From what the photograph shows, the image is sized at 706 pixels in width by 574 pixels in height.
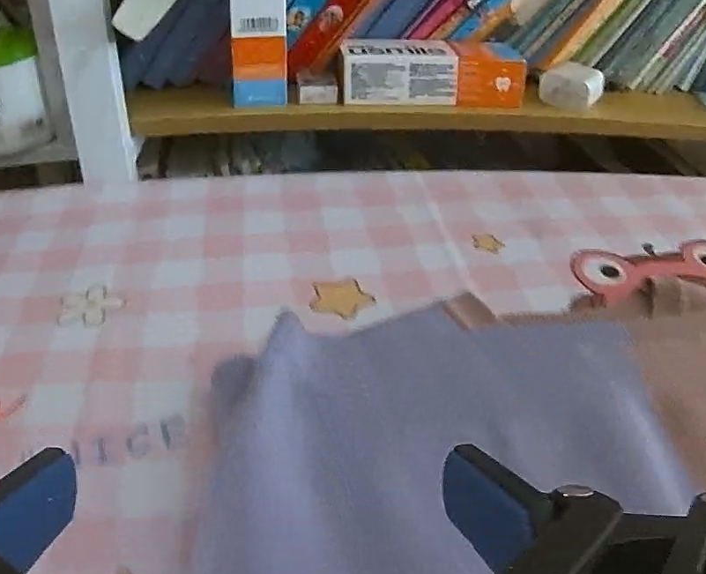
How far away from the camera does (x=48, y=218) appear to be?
1.376ft

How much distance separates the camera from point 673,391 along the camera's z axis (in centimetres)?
27.2

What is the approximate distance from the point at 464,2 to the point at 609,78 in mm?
152

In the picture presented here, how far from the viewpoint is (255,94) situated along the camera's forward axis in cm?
47.0

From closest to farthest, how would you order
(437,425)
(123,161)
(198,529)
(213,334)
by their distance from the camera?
1. (198,529)
2. (437,425)
3. (213,334)
4. (123,161)

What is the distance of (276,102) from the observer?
477 millimetres

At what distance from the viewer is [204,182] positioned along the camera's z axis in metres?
0.462

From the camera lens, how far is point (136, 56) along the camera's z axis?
49.1cm

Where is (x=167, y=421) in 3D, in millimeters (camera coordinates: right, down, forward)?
(-80, 59, 276)

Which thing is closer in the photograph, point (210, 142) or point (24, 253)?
point (24, 253)

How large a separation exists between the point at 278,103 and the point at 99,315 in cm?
22.5

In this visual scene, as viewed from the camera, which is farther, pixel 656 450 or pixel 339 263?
pixel 339 263

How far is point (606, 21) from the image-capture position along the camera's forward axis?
519mm

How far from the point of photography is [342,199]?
444 mm

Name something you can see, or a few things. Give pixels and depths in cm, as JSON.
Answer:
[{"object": "pink checked tablecloth", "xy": [101, 236], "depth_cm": 40.1}, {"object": "bookshelf", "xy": [435, 112], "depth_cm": 48.2}]

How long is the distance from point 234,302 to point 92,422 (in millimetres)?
104

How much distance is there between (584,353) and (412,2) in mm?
330

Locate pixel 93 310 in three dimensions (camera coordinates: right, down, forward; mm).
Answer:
(-140, 13, 338)
